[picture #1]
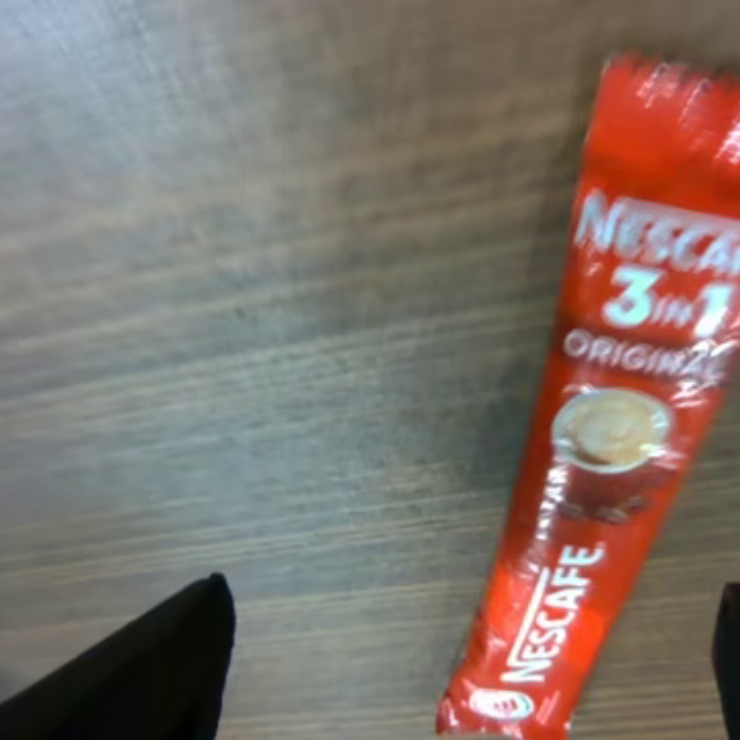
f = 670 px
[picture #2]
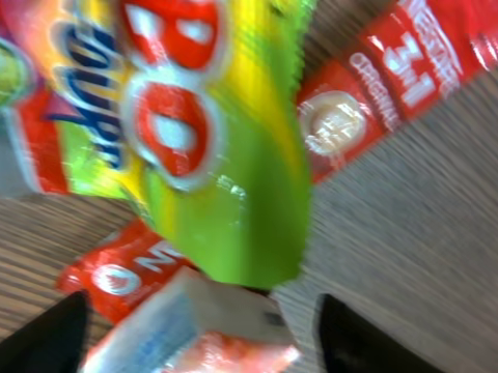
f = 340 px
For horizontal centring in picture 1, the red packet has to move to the left.
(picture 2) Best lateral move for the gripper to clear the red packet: left.
